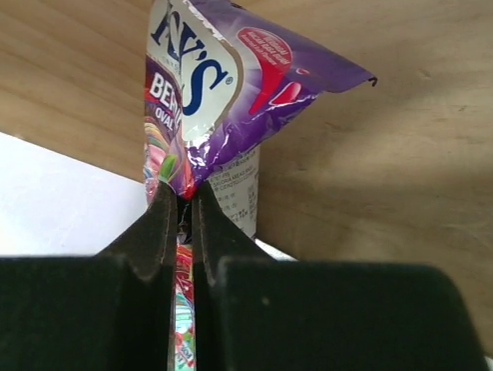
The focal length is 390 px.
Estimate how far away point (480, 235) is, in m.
0.11
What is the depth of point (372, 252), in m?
0.14
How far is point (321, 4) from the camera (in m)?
0.21
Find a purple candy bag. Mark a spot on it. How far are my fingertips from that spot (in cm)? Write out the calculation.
Where the fingertips would meet: pixel (187, 190), depth ≈ 14.9 cm
Purple candy bag: pixel (232, 75), depth ≈ 12.3 cm
Forward = object depth - fingertip depth = 12.3 - 14.9 = -2.6 cm
Right of the fingertips ≈ 1.4 cm
Down from the fingertips ≈ -3.9 cm
Straight-line distance = √(forward² + right² + down²) = √((-2.6)² + 1.4² + (-3.9)²) = 4.9 cm
